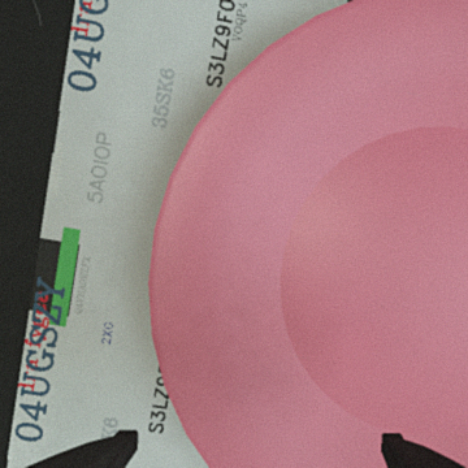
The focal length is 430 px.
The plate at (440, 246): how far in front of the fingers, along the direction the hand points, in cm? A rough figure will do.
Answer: 4 cm more.
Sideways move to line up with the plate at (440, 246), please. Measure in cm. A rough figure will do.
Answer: Probably 8 cm to the right.
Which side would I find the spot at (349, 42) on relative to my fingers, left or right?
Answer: I'm going with right.
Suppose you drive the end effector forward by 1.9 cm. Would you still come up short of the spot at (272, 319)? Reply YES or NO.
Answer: YES.
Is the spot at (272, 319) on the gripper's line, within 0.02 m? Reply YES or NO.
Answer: NO.
